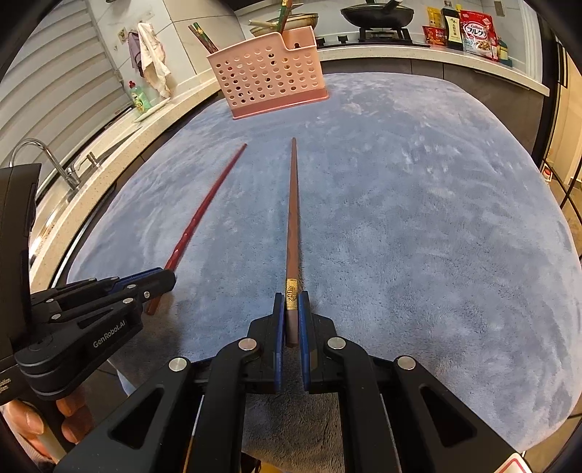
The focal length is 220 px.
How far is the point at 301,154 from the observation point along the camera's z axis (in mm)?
235

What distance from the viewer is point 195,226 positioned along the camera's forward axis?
20.7 cm

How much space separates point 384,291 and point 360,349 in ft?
0.207

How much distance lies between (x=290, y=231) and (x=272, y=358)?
4.09 inches

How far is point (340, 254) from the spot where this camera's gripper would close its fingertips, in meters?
0.047

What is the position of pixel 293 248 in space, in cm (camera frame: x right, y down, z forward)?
(0.0, 0.3, 15.4)

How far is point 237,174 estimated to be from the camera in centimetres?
24.2

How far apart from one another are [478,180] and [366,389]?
0.693ft

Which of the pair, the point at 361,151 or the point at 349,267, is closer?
the point at 349,267

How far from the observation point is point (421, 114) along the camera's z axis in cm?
24.2

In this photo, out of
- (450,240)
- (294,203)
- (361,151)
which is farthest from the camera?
(361,151)

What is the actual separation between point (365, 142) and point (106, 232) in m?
0.393

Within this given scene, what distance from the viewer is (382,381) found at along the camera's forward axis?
0.203 feet

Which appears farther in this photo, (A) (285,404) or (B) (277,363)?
(A) (285,404)

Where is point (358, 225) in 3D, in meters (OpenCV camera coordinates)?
(0.048, -0.014, 0.160)

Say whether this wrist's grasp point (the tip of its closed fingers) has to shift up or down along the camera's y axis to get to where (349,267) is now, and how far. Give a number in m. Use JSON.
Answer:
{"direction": "up", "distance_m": 0.022}

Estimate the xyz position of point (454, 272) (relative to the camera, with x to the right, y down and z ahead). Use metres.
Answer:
(0.105, 0.018, 0.118)

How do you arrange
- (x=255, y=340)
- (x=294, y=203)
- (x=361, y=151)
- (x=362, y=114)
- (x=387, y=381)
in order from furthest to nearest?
(x=362, y=114) → (x=361, y=151) → (x=294, y=203) → (x=255, y=340) → (x=387, y=381)

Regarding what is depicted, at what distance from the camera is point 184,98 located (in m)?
0.568

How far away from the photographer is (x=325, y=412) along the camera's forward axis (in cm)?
9.3

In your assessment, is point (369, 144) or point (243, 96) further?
point (243, 96)

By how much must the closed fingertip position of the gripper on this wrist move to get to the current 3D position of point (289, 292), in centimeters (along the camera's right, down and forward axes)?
(-0.3, -0.8, 0.1)

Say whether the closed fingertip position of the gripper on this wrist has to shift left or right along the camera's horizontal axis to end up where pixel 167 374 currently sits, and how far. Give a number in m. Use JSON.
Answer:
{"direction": "left", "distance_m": 0.042}

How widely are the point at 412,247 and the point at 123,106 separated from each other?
135.7cm

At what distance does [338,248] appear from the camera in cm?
15.3

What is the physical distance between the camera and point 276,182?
21.4 cm
